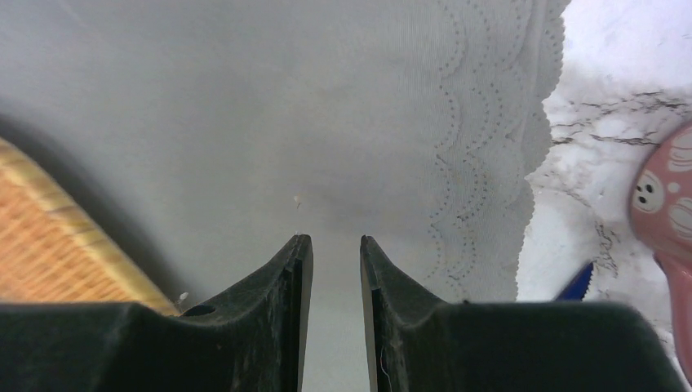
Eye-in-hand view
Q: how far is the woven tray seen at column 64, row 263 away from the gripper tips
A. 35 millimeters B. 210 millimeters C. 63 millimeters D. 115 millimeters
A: D
